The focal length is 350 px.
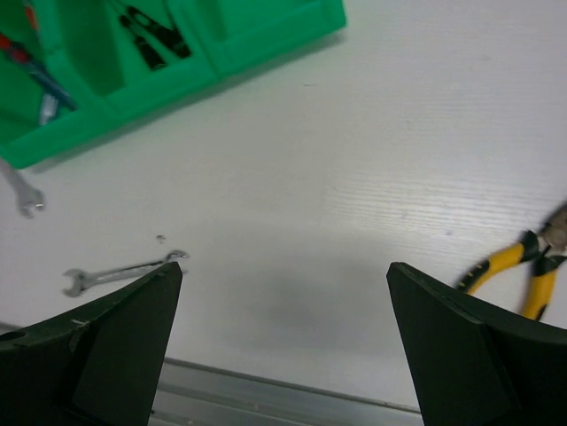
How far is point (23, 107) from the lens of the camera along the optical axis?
1.233 ft

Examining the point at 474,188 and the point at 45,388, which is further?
the point at 474,188

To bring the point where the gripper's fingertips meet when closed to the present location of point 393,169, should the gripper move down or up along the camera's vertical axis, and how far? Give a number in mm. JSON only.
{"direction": "up", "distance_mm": 62}

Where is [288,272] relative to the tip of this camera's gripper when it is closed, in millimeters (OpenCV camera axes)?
(2, 29, 167)

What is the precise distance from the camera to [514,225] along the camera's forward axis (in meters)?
0.276

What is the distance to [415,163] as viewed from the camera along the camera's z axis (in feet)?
0.973

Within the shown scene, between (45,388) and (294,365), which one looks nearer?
(45,388)

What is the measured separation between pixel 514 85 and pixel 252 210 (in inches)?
9.70

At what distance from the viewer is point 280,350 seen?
31.4cm

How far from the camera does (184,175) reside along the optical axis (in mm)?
345

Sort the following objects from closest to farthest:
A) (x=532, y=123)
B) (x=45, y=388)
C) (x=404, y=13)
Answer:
(x=45, y=388)
(x=532, y=123)
(x=404, y=13)

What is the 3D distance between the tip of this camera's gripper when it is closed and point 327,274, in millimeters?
166

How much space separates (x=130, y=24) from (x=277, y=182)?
9.12 inches

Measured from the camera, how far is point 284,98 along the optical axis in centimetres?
32.6

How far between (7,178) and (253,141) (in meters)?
0.298

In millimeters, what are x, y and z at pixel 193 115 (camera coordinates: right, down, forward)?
(-94, -99, 347)

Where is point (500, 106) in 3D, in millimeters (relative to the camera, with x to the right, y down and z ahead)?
(176, -90, 284)

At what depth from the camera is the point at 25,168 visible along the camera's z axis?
391 mm

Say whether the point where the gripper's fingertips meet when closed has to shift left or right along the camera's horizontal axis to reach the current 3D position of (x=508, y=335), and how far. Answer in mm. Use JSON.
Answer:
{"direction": "right", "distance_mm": 47}

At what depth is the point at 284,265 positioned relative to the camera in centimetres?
31.7

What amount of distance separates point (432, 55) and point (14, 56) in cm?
39.0

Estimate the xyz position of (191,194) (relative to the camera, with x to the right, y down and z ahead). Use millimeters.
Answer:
(-94, -20, 342)

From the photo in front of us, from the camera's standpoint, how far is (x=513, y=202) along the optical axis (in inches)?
10.93

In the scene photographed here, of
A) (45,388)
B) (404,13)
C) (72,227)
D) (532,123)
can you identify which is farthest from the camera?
(72,227)

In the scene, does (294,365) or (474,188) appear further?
(294,365)

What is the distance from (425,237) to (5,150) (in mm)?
407

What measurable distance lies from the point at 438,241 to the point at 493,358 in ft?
0.752
